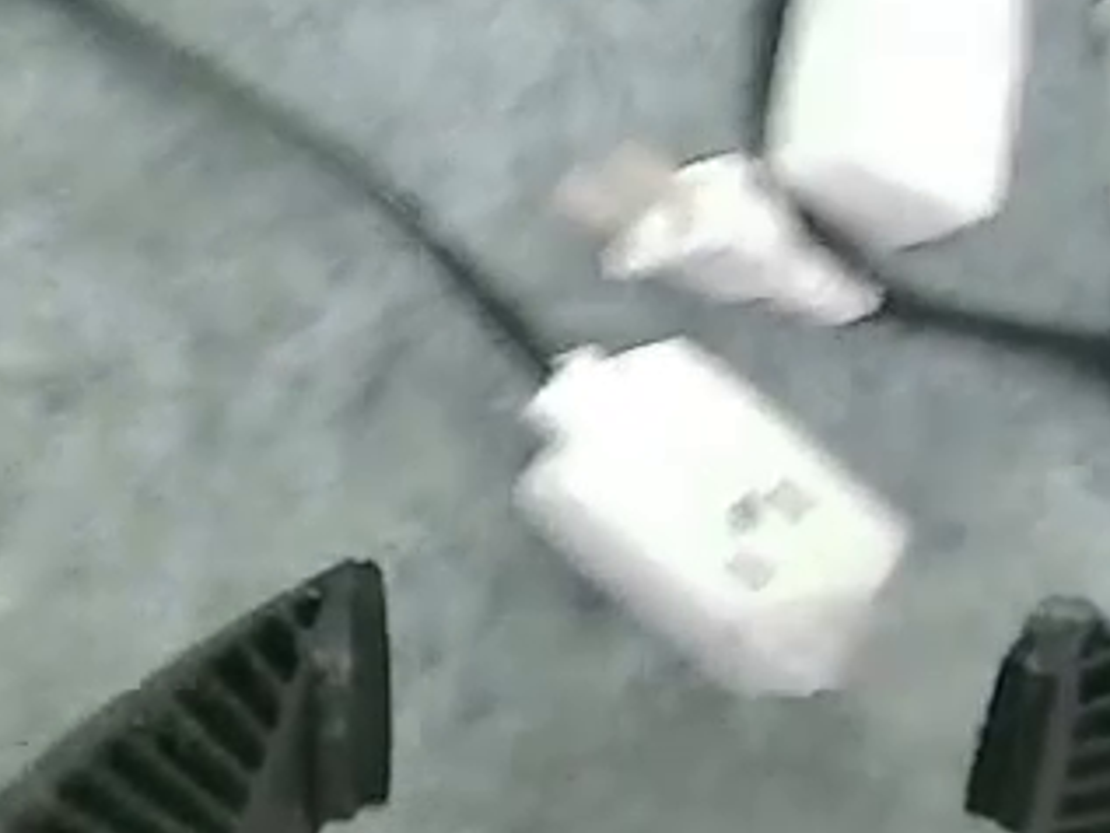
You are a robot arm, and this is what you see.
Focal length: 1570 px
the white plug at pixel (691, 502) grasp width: 0.035 m
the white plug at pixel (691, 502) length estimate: 0.056 m
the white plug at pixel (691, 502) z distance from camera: 0.211 m
